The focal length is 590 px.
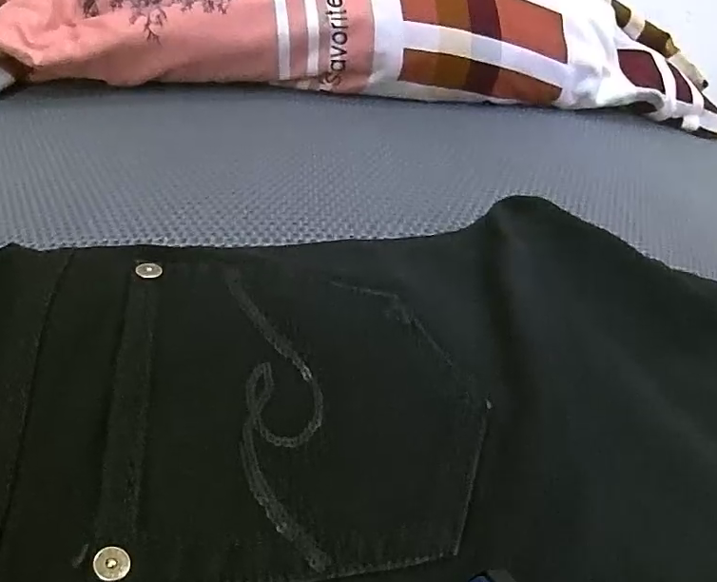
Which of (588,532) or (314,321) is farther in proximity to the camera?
(314,321)

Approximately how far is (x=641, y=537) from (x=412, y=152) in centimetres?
30.7

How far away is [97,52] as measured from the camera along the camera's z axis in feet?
1.445

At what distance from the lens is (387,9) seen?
0.451 m

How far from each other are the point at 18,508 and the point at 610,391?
0.218 metres

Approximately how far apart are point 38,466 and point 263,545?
7.0 centimetres

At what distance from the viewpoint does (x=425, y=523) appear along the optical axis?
16.5cm

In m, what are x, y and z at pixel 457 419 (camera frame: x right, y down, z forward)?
(0.035, 0.043, 0.198)

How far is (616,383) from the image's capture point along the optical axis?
8.96 inches

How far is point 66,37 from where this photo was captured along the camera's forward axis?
17.76 inches

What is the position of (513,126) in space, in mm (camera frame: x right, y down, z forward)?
(141, -145, 492)

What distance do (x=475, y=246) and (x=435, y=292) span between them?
4.9 centimetres

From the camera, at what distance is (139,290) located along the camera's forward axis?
0.207m

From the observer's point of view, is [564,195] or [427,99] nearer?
[564,195]

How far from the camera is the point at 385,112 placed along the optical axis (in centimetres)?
47.4

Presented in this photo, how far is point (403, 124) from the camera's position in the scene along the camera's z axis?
0.459 meters

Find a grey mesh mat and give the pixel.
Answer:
[209, 201]

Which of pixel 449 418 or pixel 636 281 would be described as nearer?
pixel 449 418
